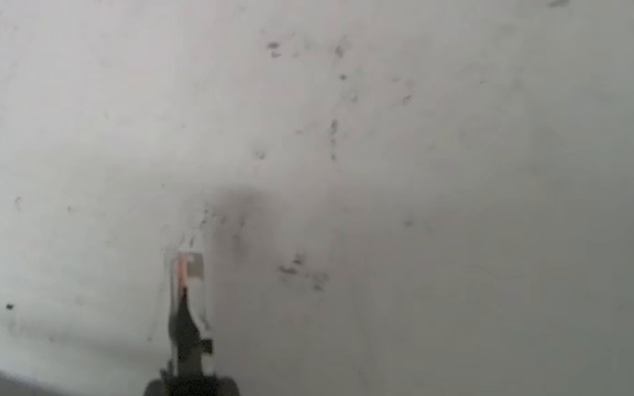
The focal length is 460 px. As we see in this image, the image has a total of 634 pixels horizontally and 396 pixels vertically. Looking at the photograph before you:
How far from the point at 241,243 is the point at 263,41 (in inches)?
2.04

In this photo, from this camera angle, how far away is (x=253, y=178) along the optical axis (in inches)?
4.72

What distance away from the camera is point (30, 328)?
10.1 cm

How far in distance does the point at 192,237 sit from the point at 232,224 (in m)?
0.010

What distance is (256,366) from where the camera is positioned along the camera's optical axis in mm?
114

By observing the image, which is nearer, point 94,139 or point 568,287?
point 94,139

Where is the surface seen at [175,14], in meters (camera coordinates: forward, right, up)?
(0.120, -0.039, 0.048)

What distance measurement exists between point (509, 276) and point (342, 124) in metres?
0.052

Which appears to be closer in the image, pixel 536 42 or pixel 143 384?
pixel 143 384

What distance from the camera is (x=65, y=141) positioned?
108 millimetres

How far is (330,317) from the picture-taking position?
0.395 feet

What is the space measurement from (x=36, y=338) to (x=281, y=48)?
9.4cm

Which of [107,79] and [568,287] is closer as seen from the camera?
[107,79]

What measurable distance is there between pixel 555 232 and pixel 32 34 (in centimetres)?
14.5

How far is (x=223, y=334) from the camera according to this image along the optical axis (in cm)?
11.3

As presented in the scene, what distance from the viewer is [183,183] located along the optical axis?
11.5cm

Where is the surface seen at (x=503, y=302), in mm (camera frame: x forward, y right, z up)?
(132, 42, -22)

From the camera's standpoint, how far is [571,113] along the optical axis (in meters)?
0.144

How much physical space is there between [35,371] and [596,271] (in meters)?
0.137

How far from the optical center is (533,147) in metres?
0.140

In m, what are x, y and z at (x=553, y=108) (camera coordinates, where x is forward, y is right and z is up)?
(0.143, 0.060, 0.024)
